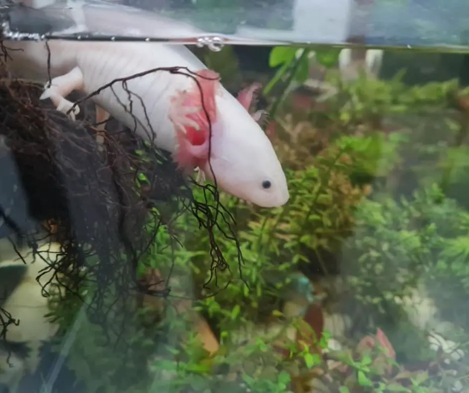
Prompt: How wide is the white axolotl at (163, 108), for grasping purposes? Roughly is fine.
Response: 4 cm

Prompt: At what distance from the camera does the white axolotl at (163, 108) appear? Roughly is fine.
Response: 31 cm

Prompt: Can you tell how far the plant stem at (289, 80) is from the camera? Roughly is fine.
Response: 38 cm

